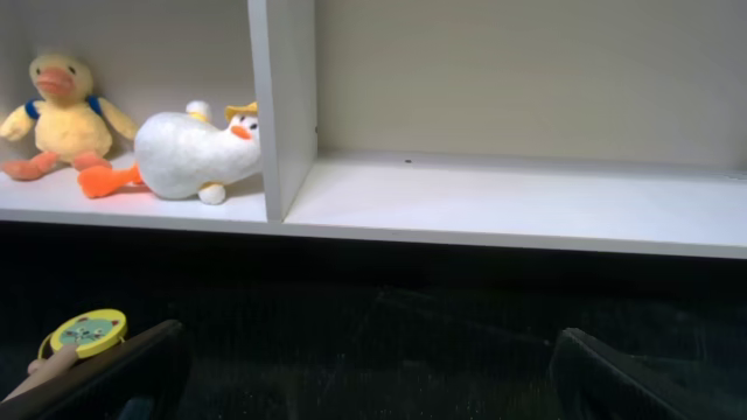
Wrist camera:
Operator: How far to the side of the end effector does the white plush bird located at (193,156) lie, in centimetres? Round it. Write numbers in words.
Robot: Fifteen centimetres left.
Operator: How far to the side of the end effector does the yellow duck located at (68,114) lie, in centimetres? Round it. Write numbers in words.
Robot: Thirty-one centimetres left.
Operator: Still short of the yellow duck located at (68,114) after the jaws advance 39 centimetres straight ahead? (yes/no)
Robot: No.
Operator: What distance along the pointing axis separates the jaws from the white plush bird located at (193,156), in centimetres? Round it. Write numbers in words.
Robot: Twenty-two centimetres.
